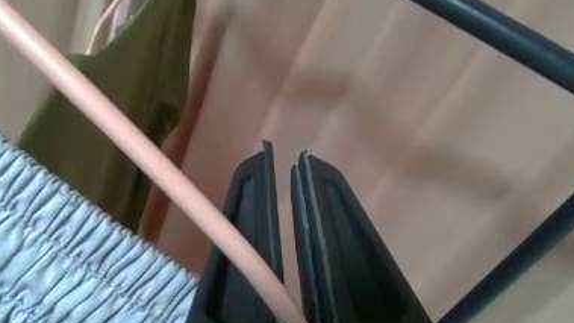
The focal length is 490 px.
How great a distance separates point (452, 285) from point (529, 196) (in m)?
0.175

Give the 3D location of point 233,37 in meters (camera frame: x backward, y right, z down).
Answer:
(-0.654, -0.070, -0.161)

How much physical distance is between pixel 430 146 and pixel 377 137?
66 millimetres

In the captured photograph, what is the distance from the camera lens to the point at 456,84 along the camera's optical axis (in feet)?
1.926

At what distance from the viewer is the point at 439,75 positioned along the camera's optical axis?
0.588m

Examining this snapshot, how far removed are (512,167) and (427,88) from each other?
0.454 feet

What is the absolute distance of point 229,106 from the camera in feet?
2.310

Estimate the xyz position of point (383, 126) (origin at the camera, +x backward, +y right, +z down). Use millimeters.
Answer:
(-640, 121, -43)

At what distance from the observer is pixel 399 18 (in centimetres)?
57.7

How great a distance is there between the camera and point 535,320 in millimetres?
694

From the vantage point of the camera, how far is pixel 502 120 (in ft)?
1.926

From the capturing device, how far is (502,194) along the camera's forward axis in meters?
0.627

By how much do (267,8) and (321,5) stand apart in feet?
0.225

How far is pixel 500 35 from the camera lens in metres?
0.292

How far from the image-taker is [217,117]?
0.720 metres

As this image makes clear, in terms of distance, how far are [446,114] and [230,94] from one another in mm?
283

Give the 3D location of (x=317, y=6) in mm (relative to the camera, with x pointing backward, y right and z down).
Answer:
(-599, 34, -181)
